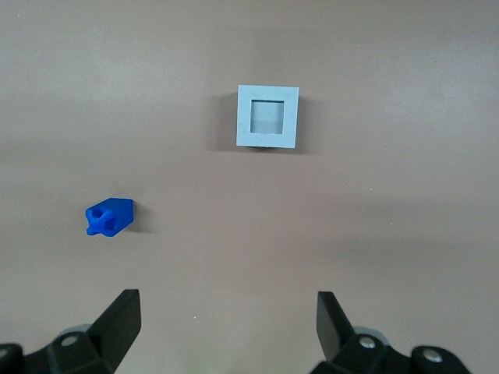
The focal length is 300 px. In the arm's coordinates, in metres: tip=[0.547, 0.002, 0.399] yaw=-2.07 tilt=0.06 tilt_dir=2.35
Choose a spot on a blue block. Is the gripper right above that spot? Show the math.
Blue block: at (267, 108)
Going straight down, the gripper lands at: (252, 176)
Gap right in the image ≈ 0.027 m
Gap up in the image ≈ 0.115 m
Image right, in the arm's axes = (cos(yaw), sin(yaw)) = (cos(-2.07), sin(-2.07)) = (-0.479, -0.878)
Image up, in the arm's axes = (-sin(yaw), cos(yaw)) = (0.878, -0.479)
Move = gap right × image right + gap up × image up = 0.027 × (-0.479, -0.878) + 0.115 × (0.878, -0.479) = (0.088, -0.079) m
Target = tip + move = (0.547, 0.002) + (0.088, -0.079) = (0.635, -0.077) m
Length of the move = √(0.088² + (-0.079)²) = 0.118 m
Lined up (within 0.02 m)? 0.118 ≥ 0.02, so no
